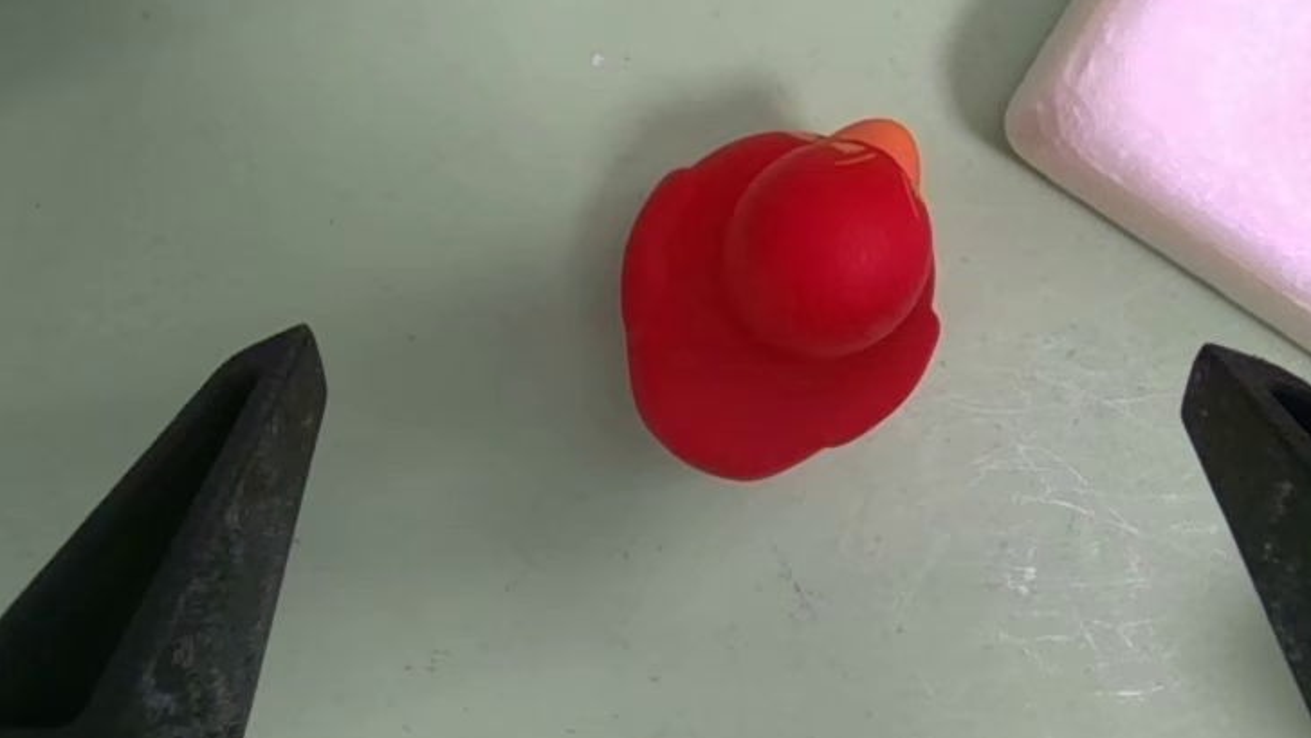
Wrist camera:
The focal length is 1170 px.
Can the hand, opened 3 cm, get around the red toy duck at pixel (x=781, y=307)?
A. No B. Yes
A
What's the distance from my viewpoint to the red toy duck at pixel (x=781, y=307)?
A. 6.9 cm B. 14.6 cm C. 30.6 cm D. 64.5 cm
B
